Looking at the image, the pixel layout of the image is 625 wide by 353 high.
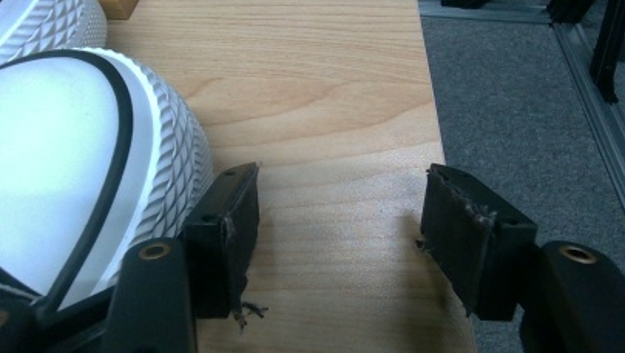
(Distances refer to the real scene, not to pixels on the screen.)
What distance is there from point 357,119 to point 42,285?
0.11 metres

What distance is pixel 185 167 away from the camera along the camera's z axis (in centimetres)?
8.5

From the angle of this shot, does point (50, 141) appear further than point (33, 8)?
No

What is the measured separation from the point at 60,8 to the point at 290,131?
3.41 inches

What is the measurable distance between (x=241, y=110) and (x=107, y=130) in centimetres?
6.4

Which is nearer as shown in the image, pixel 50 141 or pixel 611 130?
pixel 50 141

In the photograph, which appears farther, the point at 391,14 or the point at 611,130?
the point at 611,130

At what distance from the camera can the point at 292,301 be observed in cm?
9.9

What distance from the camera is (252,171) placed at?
90mm

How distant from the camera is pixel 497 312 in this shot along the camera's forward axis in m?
0.07

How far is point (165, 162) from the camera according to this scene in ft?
0.26

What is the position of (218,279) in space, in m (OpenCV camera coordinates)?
(-0.019, 0.021, 0.067)

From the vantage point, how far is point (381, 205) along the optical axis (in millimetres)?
114

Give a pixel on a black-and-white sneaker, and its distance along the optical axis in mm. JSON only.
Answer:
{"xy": [67, 168], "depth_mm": 70}

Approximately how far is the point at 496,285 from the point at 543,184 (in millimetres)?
847

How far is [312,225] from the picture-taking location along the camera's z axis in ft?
0.36

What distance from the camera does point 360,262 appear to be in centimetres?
10.4

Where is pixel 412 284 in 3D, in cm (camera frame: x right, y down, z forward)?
(3.0, 3.2, 10.1)
